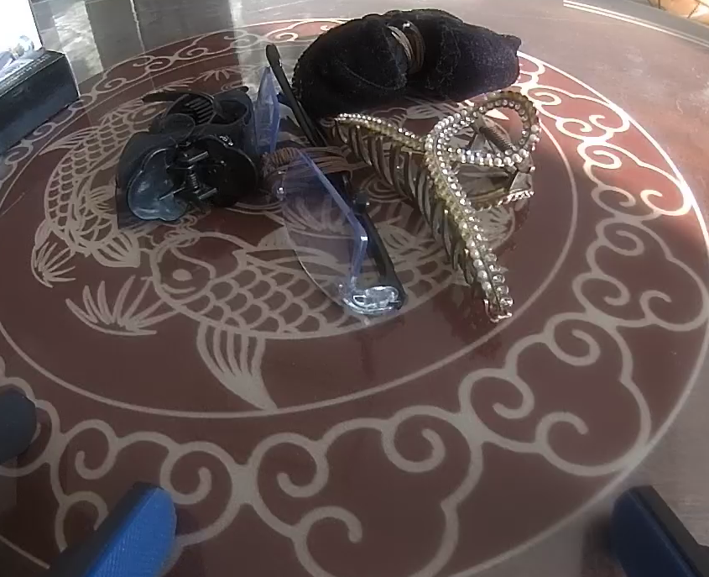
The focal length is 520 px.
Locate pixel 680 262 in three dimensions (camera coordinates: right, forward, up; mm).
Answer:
(114, 156, 12)

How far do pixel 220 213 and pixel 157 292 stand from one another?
0.039 metres

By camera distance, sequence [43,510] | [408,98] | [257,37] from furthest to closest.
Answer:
[257,37], [408,98], [43,510]

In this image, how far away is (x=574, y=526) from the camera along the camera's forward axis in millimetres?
102

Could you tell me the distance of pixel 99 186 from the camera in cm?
20.1

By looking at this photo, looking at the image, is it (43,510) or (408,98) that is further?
(408,98)

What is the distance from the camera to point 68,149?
22.9 centimetres

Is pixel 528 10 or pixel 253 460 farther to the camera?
pixel 528 10

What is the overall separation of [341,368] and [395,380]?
1.5 cm

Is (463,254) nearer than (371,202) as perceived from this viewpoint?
Yes

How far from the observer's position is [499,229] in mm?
168

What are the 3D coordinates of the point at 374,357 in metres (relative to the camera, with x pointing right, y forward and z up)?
(0.005, 0.137, -0.018)

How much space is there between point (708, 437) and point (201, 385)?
0.140 m

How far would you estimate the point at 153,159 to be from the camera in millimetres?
161

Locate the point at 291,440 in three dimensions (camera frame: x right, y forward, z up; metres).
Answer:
(-0.016, 0.122, -0.037)

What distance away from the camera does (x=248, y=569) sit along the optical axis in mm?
101

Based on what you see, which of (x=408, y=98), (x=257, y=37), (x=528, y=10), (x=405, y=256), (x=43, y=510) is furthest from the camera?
(x=528, y=10)

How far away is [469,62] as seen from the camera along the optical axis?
20.2 cm

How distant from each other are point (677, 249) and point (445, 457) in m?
0.118

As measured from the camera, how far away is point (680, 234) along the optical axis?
0.543ft

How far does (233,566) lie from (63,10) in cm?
63.1

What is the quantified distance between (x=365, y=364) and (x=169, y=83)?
21.8cm

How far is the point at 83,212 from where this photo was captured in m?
0.191
